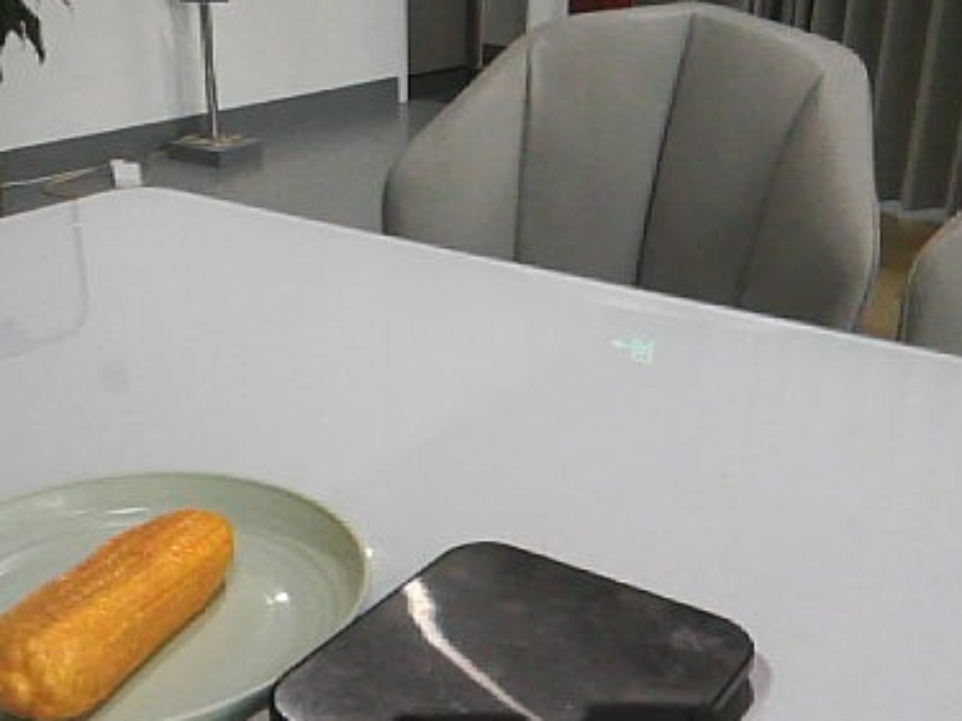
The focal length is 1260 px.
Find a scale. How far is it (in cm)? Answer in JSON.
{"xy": [501, 629], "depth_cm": 47.4}
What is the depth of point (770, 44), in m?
1.189
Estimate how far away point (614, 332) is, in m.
0.882
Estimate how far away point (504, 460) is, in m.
0.692
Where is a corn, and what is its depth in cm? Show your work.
Location: (67, 642)
Edges: (77, 568), (145, 658)
Apparent size = √((145 - 77)² + (658 - 568)²) = 113 px
True size ≈ 4.3 cm
Distance from the camera = focal length × true size / apparent size = 1260 × 4.3 / 113 = 47.9 cm
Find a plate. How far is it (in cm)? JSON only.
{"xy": [296, 581], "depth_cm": 55.2}
